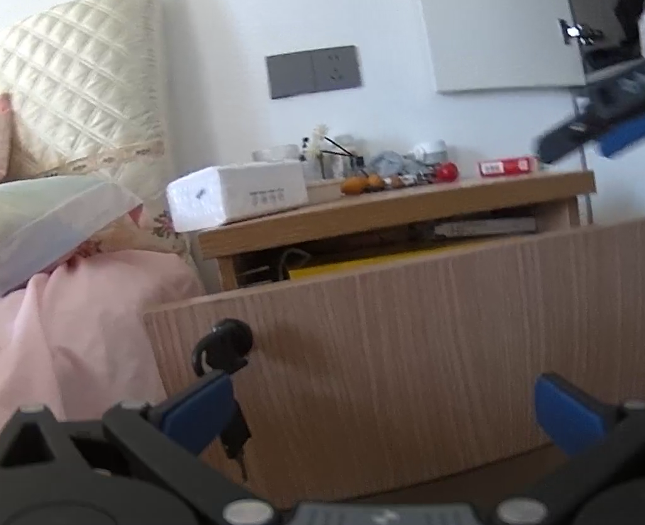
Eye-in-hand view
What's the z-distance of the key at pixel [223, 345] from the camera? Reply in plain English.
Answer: That's 23.1 centimetres.
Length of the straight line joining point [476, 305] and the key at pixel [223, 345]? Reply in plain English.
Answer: Roughly 14.2 centimetres.
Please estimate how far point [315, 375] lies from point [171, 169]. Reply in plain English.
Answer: I'd say 59.8 centimetres.
